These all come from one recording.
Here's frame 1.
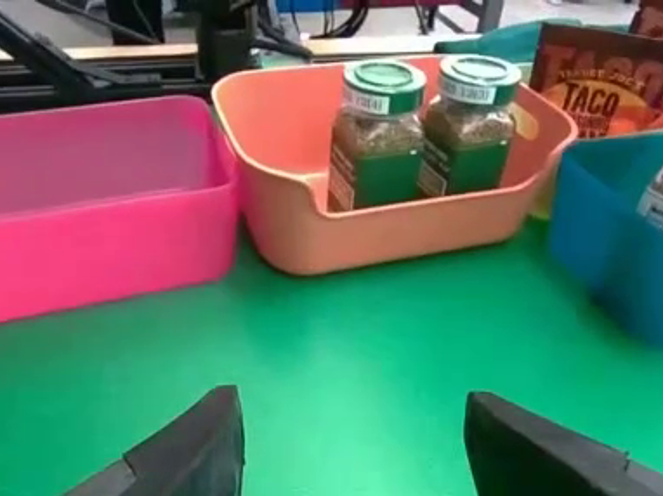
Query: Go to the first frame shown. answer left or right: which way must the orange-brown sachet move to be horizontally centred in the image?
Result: Left
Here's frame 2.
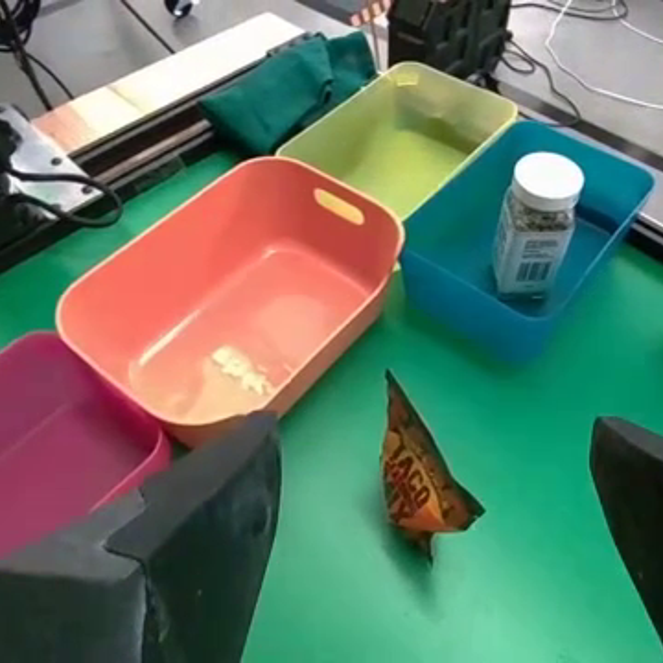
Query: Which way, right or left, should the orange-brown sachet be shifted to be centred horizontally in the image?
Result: Left
